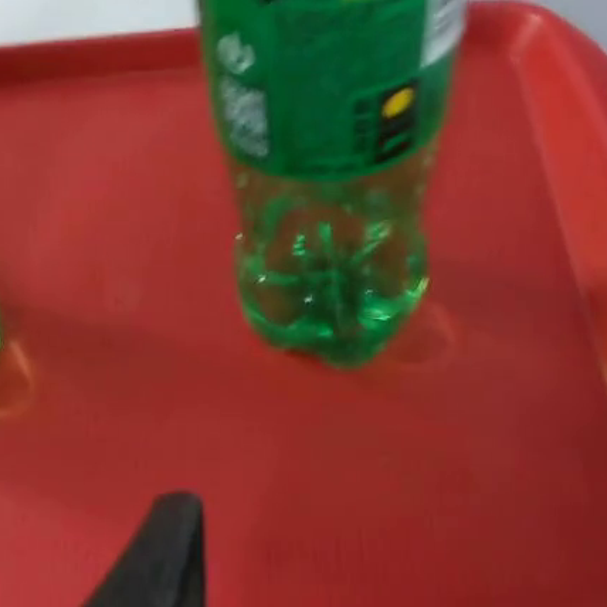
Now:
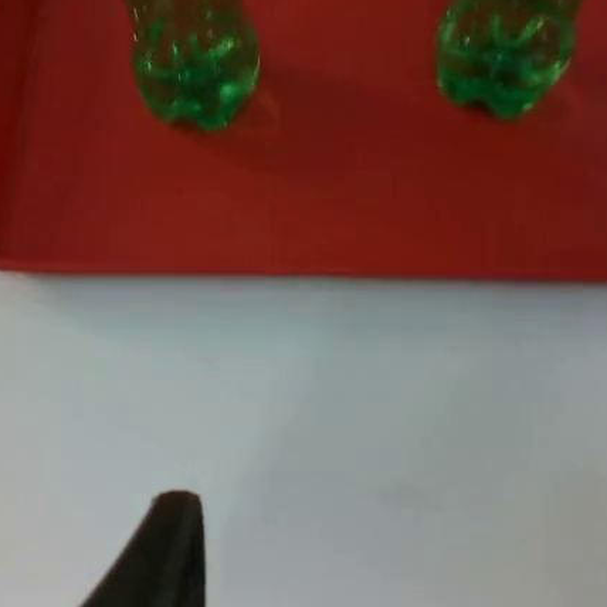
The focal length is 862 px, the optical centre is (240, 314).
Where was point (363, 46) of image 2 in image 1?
[159, 268]
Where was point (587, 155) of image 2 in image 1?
[472, 415]
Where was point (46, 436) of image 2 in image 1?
out of view
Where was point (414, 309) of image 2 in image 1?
out of view
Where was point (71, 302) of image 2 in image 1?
out of view
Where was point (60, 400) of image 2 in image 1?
out of view
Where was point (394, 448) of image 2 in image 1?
out of view
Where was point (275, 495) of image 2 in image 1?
out of view
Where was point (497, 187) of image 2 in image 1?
[342, 477]
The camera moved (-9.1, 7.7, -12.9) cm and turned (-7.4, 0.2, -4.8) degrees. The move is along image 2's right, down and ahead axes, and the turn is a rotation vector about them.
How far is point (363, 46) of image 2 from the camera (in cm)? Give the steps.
In image 1: (159, 268)
Lens distortion: small
Corrected for the turn = (159, 268) rotated by (7.4, -0.2, 4.8) degrees = (164, 148)
Shift in x = 164 - 363 = -199 px
Pixels from centre = 164 - 240 = -76 px
Depth = (focal length · move right - pixels from centre · move ahead) / shift = (862 · (-9.1) - (-76) · (-12.9)) / (-199) = (-7844.2 - 980.4) / (-199) = -8824.6 / (-199) = 44.3 cm
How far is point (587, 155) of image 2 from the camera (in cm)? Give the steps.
In image 1: (472, 415)
Lens distortion: small
Corrected for the turn = (472, 415) rotated by (7.4, -0.2, 4.8) degrees = (462, 322)
Shift in y = 322 - 155 = 167 px
Pixels from centre = 322 - 314 = 8 px
Depth = (focal length · move down - pixels from centre · move ahead) / shift = (862 · 7.7 - 8 · (-12.9)) / 167 = (6637.4 - (-103.2)) / 167 = 6740.6 / 167 = 40.4 cm
